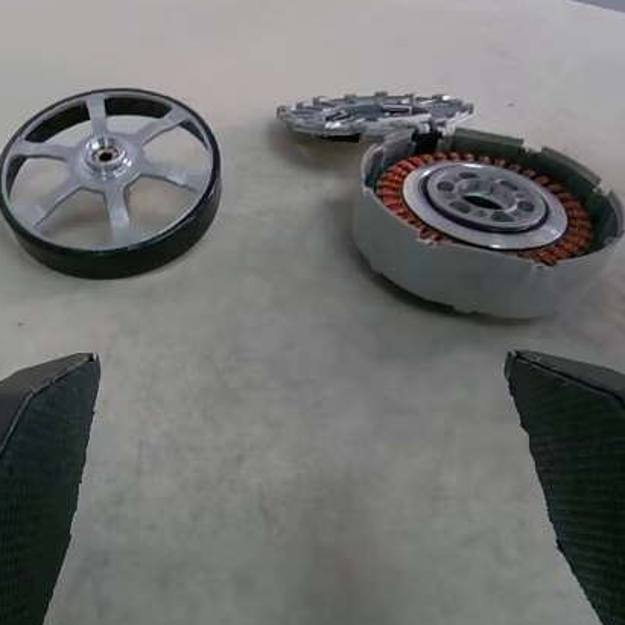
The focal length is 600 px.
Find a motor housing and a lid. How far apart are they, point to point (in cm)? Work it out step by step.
Motor housing: at (488, 219), depth ≈ 18.7 cm
Lid: at (365, 114), depth ≈ 25.1 cm
Difference in the image plane ≈ 6.0 cm
Depth difference = 25.1 - 18.7 = 6.4 cm
Straight-line distance = √(difference in the image plane² + depth difference²) = √(6.0² + 6.4²) = 8.8 cm
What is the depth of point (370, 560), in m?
0.130
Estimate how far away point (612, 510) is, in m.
0.074
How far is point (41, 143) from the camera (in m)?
0.210
